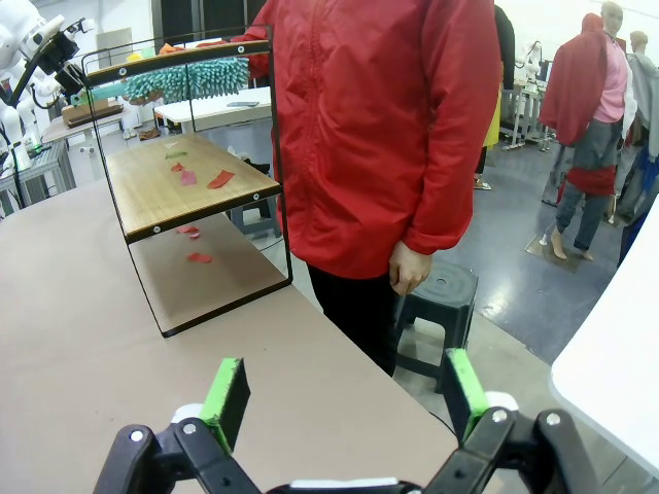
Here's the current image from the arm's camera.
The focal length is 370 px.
which farther the stool at (438, 293) vs the spot at pixel (198, 24):
The spot at pixel (198, 24).
measured depth of the spot at pixel (583, 92):
156.8 centimeters.
closest to lens, the spot at pixel (524, 59) or the spot at pixel (155, 374):
The spot at pixel (155, 374).
measured depth of the spot at pixel (138, 304):
52.0 centimeters.
